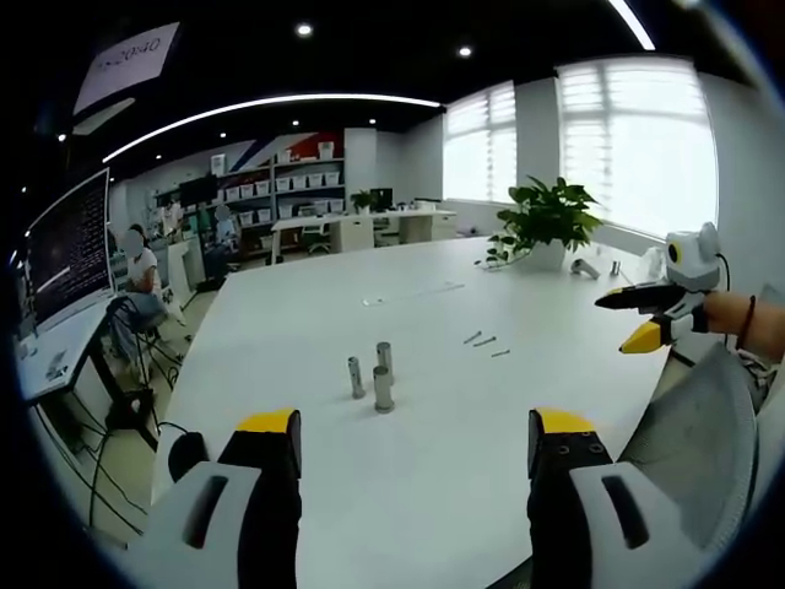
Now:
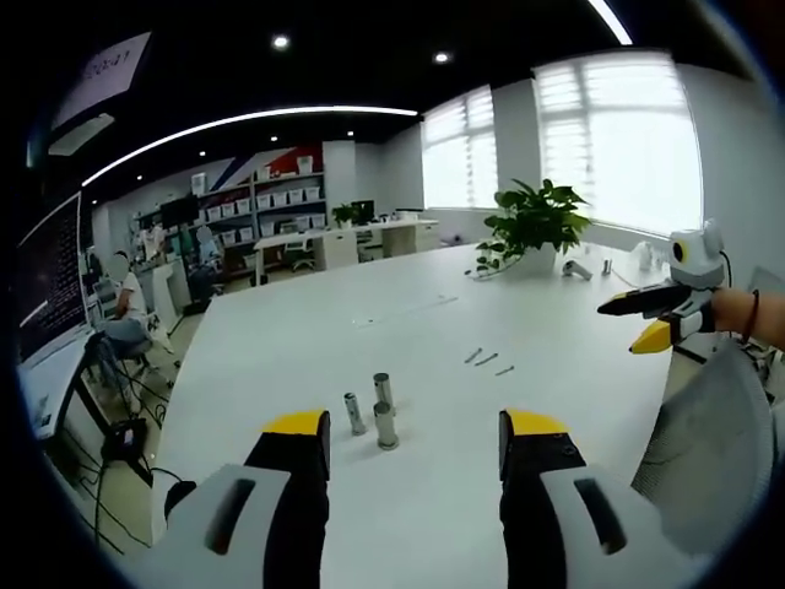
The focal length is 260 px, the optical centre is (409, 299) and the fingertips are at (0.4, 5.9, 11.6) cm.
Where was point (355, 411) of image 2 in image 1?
[356, 374]
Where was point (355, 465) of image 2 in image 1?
[350, 426]
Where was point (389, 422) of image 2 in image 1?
[386, 389]
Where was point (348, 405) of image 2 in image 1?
[350, 368]
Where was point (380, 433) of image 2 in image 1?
[378, 398]
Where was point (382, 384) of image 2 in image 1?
[383, 352]
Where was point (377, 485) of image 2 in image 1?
[369, 444]
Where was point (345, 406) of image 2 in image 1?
[348, 369]
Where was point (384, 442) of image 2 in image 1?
[380, 405]
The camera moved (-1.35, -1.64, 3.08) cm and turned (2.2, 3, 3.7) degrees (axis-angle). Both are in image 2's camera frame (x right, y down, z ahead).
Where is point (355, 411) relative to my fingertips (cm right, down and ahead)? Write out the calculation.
In image 1: (356, 374)
Lens distortion: too large to triangulate
Depth ≈ 28.1 cm
Right of the camera ≈ -6.4 cm
Down from the camera ≈ 13.3 cm
From the fingertips = (right, down, depth) − fingertips = (-6.4, 13.3, 28.1) − (0.4, 5.9, 11.6) = (-6.8, 7.4, 16.5) cm
Between the fingers? no
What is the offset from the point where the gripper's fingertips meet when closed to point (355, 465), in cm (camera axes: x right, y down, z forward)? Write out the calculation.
In image 1: (350, 426)
Lens distortion: too large to triangulate
Depth ≈ 24.7 cm
Right of the camera ≈ -6.2 cm
Down from the camera ≈ 19.0 cm
From the fingertips = (right, down, depth) − fingertips = (-6.2, 19.0, 24.7) − (0.4, 5.9, 11.6) = (-6.6, 13.1, 13.1) cm
Between the fingers? no
